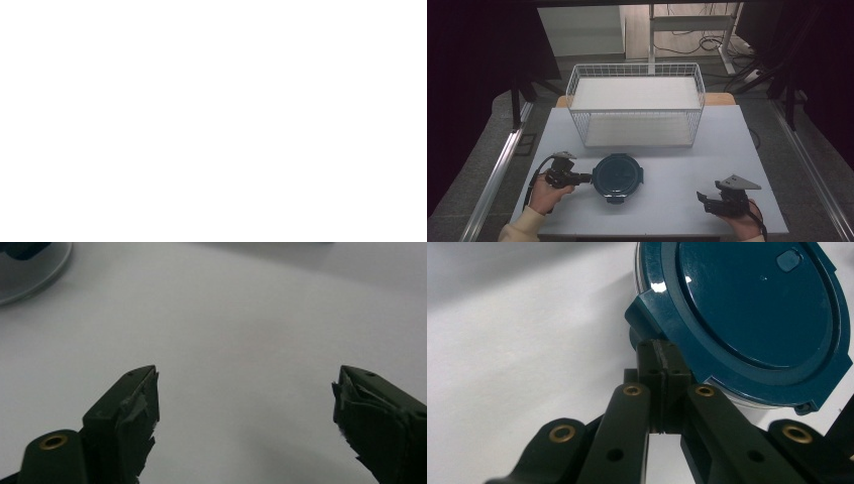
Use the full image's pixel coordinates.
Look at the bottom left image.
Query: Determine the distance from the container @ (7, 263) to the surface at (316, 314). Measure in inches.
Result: It's about 11.3 inches.
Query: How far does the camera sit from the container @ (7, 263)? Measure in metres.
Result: Its depth is about 0.263 metres.
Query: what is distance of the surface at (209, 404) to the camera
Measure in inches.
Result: That's 6.3 inches.
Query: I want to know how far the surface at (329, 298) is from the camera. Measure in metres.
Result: Looks like 0.194 metres.
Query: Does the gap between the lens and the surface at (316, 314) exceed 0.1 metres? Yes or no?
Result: Yes
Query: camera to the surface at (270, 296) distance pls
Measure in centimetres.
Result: Estimated at 20.2 centimetres.
